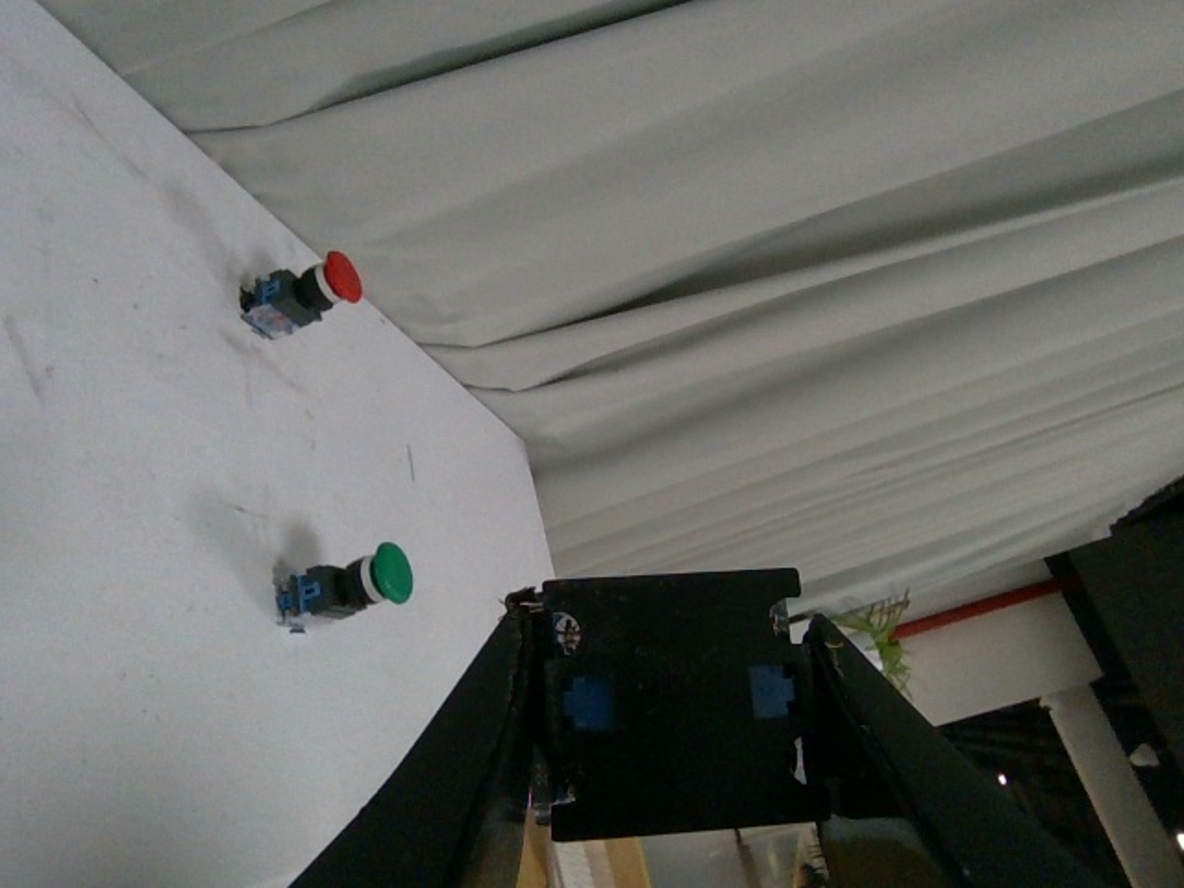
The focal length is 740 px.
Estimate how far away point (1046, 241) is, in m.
0.821
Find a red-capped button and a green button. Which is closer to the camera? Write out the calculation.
Red-capped button: at (343, 276), depth ≈ 50.6 cm
Green button: at (389, 568), depth ≈ 43.7 cm
Depths: 43.7 < 50.6
Closer to the camera: green button
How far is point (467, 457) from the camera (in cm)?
81.9
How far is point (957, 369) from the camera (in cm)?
102.7
